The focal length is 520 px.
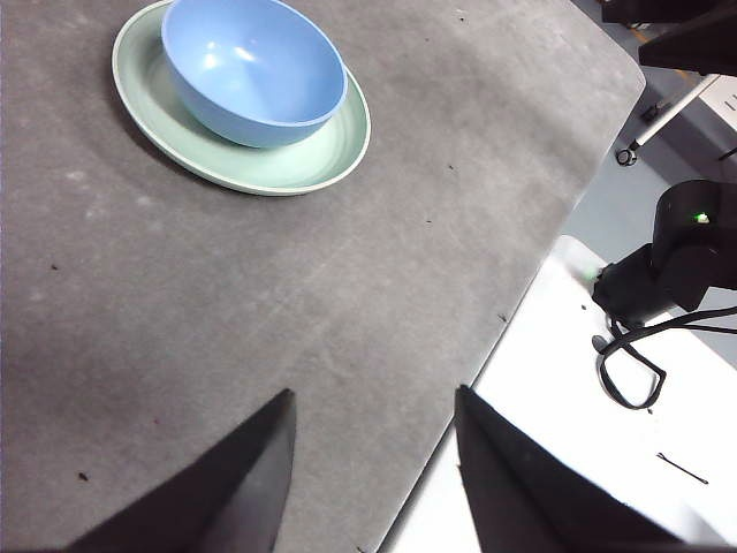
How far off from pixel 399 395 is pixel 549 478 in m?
0.293

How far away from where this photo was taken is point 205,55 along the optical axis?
0.419 meters

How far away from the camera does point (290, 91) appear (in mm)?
439

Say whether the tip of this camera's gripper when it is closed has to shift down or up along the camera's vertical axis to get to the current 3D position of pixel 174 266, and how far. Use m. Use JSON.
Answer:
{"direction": "up", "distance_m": 0.036}

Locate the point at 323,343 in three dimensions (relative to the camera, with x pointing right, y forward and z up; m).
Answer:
(-0.037, 0.362, -0.046)

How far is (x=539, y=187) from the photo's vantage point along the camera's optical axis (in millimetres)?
562

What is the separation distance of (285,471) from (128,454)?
0.212 meters

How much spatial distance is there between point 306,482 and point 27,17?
15.17 inches

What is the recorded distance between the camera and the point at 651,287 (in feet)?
1.461

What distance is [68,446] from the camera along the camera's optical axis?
270 mm

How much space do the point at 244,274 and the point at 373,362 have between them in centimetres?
10.9

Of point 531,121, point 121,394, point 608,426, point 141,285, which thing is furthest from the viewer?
point 531,121

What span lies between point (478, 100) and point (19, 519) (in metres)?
0.544

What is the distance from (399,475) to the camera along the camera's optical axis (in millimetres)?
341

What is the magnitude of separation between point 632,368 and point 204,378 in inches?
14.96

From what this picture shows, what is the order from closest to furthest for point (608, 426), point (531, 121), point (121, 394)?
point (121, 394) < point (608, 426) < point (531, 121)

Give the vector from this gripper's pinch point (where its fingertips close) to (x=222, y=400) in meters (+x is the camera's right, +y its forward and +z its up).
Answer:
(-0.094, 0.192, -0.044)

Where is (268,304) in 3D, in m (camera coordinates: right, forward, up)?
(-0.074, 0.358, -0.019)

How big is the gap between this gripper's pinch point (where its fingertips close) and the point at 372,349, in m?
0.255

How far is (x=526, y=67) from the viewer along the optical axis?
67.3 centimetres

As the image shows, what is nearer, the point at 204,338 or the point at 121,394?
the point at 121,394

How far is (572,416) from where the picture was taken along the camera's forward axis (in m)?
0.426

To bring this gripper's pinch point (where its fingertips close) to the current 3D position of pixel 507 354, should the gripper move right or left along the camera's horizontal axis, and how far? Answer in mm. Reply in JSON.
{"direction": "right", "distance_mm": 106}

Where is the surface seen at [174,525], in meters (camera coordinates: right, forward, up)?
(-0.027, 0.071, -0.034)

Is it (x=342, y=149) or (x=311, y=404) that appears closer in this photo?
(x=311, y=404)

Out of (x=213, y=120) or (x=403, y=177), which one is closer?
(x=213, y=120)

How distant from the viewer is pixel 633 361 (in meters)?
0.490
